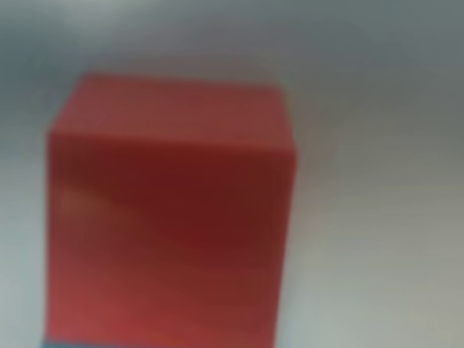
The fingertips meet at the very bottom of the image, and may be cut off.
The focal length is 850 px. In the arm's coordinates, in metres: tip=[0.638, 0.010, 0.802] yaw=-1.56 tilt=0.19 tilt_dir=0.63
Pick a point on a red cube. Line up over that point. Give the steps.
Red cube: pixel (171, 203)
Spot straight below the gripper: (154, 254)
Gap right in the image ~ 0.003 m
Gap up in the image ~ 0.010 m
Image right, in the arm's axes = (cos(yaw), sin(yaw)) = (cos(-1.56), sin(-1.56)) = (0.011, -1.000)
Image up, in the arm's axes = (-sin(yaw), cos(yaw)) = (1.000, 0.011)
Move = gap right * image right + gap up * image up = 0.003 * (0.011, -1.000) + 0.010 * (1.000, 0.011) = (0.010, -0.003) m
New position = tip + move = (0.638, 0.010) + (0.010, -0.003) = (0.648, 0.007) m
Length of the move = sqrt(0.010**2 + (-0.003)**2) = 0.010 m
Lined up to begin with (within 0.02 m)? 0.010 < 0.02, so yes
